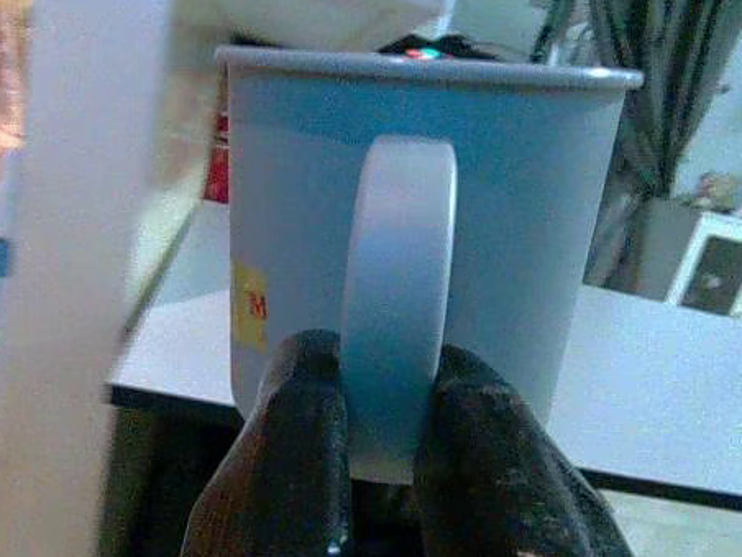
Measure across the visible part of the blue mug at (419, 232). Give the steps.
Real size ~ 5.8 cm
Edge pixels: (405, 481), (430, 61)
Size in the image = sqrt((430 - 405)**2 + (481 - 61)**2) = 421 px
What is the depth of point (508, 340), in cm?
11.8
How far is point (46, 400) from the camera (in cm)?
52.8
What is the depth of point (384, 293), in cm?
8.1
